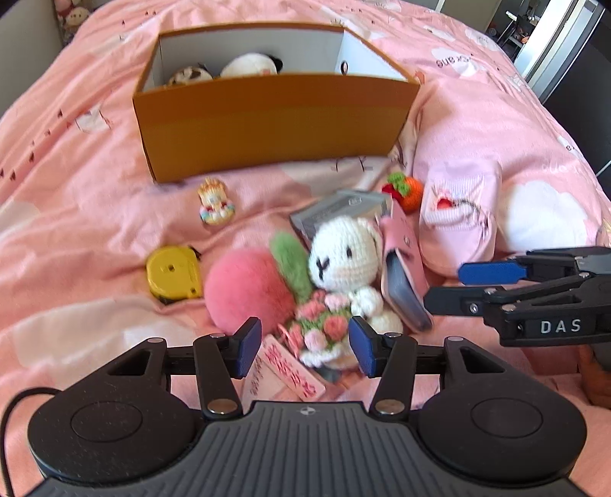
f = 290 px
What's the distance from my viewpoint to the crocheted bunny at (343, 267)?
A: 20 centimetres B: 90 centimetres C: 33 centimetres D: 55 centimetres
Answer: A
what depth is the spot at (229, 213) at
A: 28 centimetres B: 99 centimetres C: 43 centimetres D: 65 centimetres
Answer: A
Depth of the spot at (331, 33) from the viewer?
A: 22 centimetres B: 60 centimetres C: 36 centimetres
Answer: C
Give me the direct distance from the spot at (174, 463) to the crocheted bunny at (343, 267).
A: 17 centimetres B: 8 centimetres
Answer: A
Find the distance between the spot at (331, 33) and the spot at (175, 435).
A: 73 centimetres B: 51 centimetres
Answer: B
